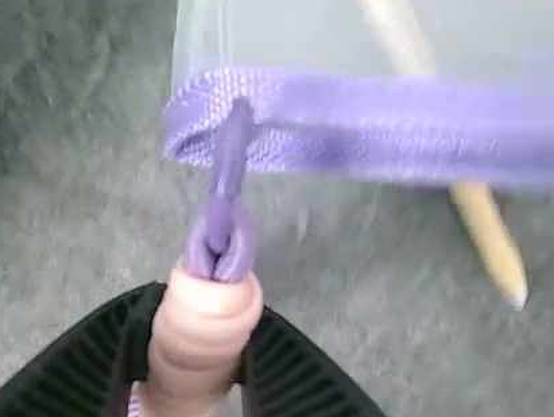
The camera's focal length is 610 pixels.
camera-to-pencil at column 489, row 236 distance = 22.6 centimetres
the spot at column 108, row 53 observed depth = 22.1 centimetres
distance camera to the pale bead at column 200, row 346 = 10.5 centimetres
